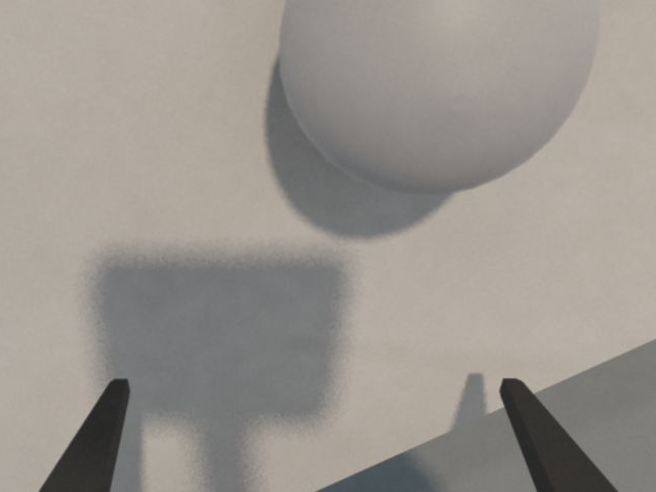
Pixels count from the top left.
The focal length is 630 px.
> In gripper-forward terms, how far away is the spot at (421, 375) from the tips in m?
Something like 0.014 meters.
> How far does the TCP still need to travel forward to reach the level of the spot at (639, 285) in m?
0.013 meters in the pointing direction.
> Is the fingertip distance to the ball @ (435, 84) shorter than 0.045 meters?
no
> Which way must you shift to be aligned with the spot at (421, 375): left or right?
Right, I think.
